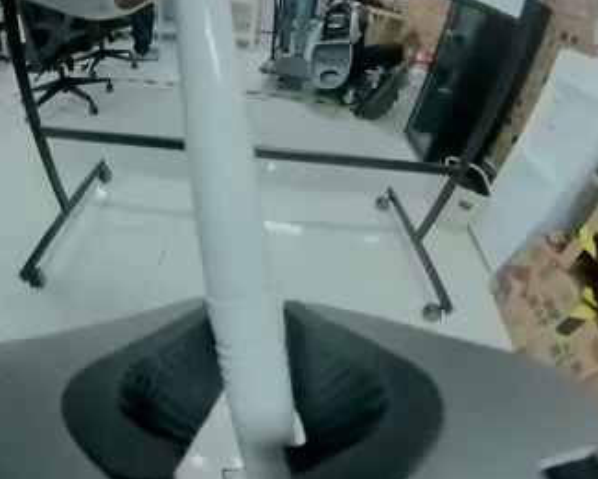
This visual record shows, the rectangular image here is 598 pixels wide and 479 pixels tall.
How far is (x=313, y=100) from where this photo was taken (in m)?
1.94

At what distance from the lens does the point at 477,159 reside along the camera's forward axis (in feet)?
5.04

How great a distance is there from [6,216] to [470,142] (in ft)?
5.35

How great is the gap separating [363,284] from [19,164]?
159.6cm

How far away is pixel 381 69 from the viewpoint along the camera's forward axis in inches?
76.20

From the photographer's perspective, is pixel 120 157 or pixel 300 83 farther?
pixel 300 83

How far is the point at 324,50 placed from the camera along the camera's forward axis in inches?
66.79

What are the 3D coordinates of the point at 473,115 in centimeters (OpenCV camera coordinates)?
(98.1, -61.2, 131.3)

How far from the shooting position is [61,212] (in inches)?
28.81

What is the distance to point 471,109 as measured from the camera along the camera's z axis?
1290 mm

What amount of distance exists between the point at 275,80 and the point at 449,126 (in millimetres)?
1489

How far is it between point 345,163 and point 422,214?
716 mm

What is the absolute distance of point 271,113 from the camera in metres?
1.66

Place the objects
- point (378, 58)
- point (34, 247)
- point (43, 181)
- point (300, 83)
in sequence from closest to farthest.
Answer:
point (34, 247) < point (43, 181) < point (378, 58) < point (300, 83)

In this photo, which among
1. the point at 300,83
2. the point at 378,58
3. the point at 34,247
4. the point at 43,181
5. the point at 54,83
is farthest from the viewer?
the point at 300,83

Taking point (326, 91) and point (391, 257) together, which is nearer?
point (391, 257)

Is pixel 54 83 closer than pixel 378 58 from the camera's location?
Yes

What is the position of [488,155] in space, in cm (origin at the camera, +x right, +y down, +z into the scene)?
(116.6, -43.6, 150.3)

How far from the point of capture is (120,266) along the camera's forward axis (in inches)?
31.19

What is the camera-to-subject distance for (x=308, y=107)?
1.82 meters

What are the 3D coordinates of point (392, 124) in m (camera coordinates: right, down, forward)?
(0.710, -0.803, 1.884)

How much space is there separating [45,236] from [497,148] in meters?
2.16

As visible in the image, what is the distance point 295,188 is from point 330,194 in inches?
6.17
